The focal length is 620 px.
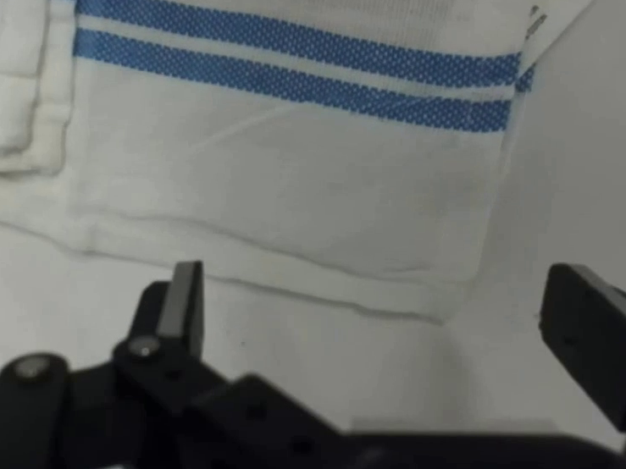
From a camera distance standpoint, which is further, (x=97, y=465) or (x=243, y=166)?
(x=243, y=166)

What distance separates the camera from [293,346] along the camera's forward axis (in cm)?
22.3

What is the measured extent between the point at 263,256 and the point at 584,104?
113 millimetres

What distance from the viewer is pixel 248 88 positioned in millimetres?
206

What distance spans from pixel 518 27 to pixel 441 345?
106 millimetres

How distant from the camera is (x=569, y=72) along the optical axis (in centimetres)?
19.9

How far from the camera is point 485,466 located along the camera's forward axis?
0.094 metres

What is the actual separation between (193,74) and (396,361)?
0.397 feet

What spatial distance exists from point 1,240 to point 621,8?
223 mm

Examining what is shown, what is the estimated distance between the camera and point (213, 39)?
204 mm

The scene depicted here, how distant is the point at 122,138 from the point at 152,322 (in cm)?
10.5

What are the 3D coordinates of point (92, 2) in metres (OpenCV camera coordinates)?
(-0.076, -0.080, 0.205)

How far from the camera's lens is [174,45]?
0.676ft

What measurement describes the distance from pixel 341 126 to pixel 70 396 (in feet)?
0.434

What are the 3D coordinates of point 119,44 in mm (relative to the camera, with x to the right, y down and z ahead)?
(-66, -65, 206)

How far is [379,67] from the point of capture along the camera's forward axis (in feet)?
0.664

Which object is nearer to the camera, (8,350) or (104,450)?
(104,450)

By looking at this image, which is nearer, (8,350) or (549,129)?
(549,129)

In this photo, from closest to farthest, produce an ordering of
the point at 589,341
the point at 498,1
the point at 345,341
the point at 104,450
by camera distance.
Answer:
the point at 104,450 → the point at 589,341 → the point at 498,1 → the point at 345,341

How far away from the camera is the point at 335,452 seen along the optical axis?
8.5cm

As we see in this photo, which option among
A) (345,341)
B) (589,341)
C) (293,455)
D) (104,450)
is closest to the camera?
(293,455)

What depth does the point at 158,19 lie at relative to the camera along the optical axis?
8.08 inches

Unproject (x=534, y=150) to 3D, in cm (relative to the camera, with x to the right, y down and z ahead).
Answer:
(6.9, -2.7, 20.4)
